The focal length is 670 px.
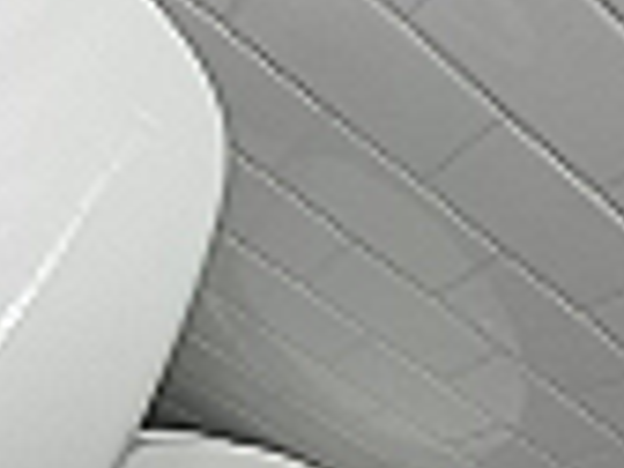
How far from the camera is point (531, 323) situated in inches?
18.95

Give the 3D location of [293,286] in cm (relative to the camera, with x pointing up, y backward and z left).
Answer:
(-4.0, -51.3, 1.3)

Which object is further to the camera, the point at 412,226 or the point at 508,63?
the point at 412,226

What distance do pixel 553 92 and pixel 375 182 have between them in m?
0.130

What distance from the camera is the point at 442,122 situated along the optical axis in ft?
1.304

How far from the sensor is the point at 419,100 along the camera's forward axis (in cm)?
39.0

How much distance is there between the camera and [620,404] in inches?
19.76

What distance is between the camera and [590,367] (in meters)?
0.487

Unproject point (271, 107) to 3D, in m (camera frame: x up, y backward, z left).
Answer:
(0.077, -0.420, 0.024)

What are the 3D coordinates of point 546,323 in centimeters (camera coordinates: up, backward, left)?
(-6.6, -47.5, -17.3)

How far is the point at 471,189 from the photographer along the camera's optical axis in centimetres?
42.4

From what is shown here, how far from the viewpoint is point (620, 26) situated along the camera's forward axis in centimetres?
32.2

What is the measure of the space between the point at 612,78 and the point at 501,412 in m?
0.322

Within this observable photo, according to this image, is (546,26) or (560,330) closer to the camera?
(546,26)

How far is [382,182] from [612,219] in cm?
14.8

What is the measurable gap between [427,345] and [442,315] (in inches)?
1.42

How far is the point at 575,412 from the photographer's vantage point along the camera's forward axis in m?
0.527

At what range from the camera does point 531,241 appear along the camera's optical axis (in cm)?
43.2

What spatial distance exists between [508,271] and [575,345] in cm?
8.5

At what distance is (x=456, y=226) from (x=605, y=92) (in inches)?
5.35

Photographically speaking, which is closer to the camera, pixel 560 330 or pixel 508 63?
pixel 508 63
